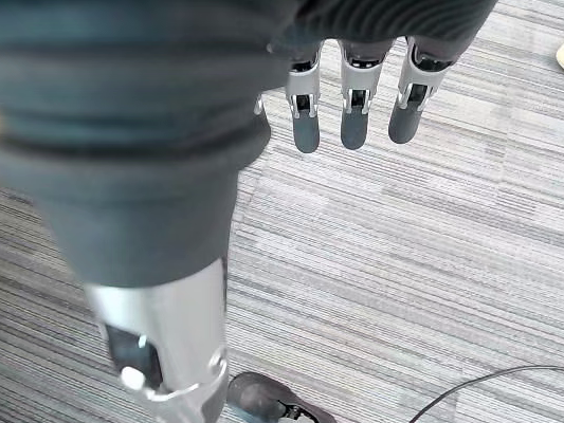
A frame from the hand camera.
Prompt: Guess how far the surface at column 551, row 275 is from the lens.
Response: about 57.0 centimeters

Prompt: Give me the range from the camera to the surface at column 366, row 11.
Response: about 6.9 centimeters

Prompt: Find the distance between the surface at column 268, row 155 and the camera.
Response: about 66.3 centimeters

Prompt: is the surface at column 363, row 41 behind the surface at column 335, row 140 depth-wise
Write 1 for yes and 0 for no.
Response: 0

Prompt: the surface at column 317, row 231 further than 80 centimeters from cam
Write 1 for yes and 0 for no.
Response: 0

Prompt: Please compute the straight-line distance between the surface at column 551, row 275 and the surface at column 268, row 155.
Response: about 55.2 centimeters

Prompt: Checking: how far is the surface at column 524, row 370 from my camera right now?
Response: about 51.5 centimeters

